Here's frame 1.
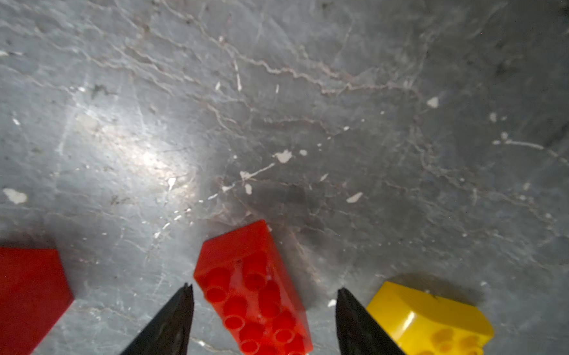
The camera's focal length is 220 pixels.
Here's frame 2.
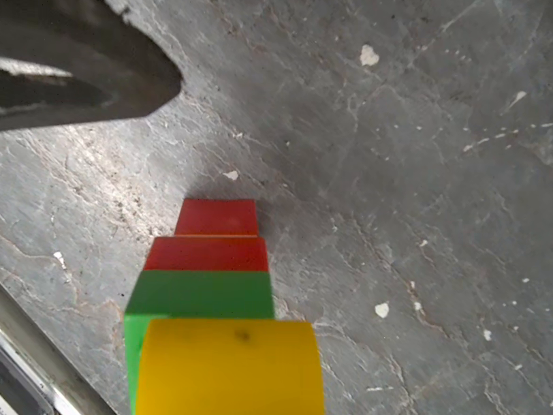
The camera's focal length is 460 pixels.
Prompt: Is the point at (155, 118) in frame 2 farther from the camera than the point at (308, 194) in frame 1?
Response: yes

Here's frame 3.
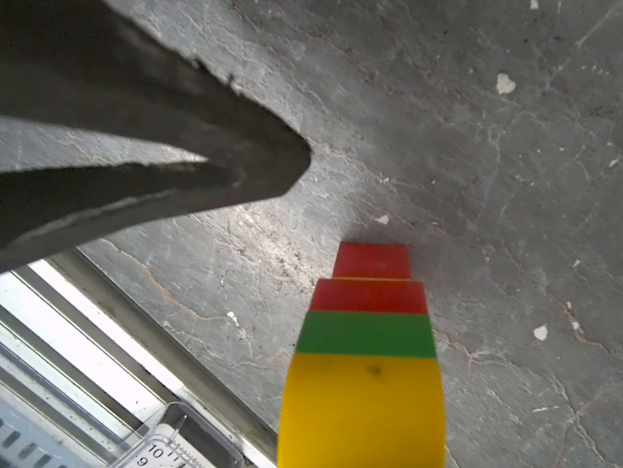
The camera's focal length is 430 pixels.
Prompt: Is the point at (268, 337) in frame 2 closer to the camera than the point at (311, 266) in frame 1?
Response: yes

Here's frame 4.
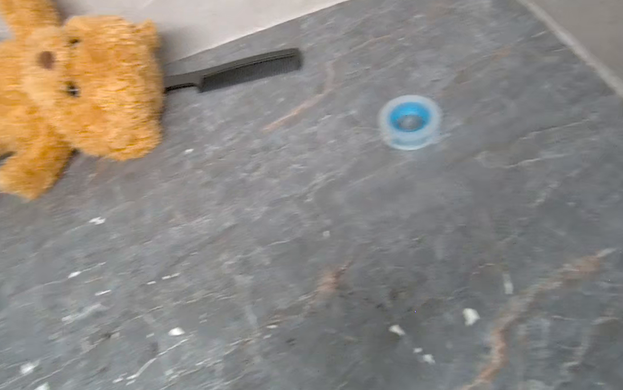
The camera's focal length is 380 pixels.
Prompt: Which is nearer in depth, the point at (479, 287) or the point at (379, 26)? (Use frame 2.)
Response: the point at (379, 26)

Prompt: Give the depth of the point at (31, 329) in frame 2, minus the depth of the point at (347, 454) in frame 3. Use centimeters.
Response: 13.7 cm

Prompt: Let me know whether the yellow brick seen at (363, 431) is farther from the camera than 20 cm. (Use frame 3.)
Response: no

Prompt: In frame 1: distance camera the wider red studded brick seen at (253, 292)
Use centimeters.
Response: 8.9 cm

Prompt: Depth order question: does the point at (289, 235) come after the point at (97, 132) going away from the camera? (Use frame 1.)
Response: yes

